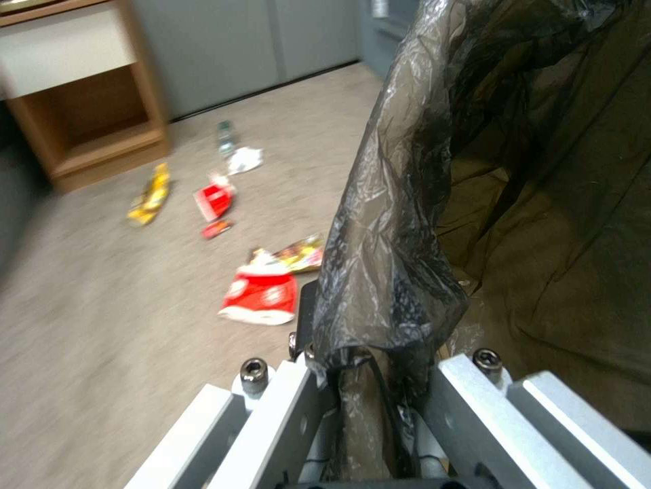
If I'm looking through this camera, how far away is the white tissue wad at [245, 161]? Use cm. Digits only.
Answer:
105.8
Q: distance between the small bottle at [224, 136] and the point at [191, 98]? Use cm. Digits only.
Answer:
34.4
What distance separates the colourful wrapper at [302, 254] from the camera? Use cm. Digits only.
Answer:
77.3
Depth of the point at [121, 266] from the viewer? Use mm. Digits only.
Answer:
772
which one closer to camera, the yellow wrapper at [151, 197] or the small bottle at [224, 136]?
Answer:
yellow wrapper
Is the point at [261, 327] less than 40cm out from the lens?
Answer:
No
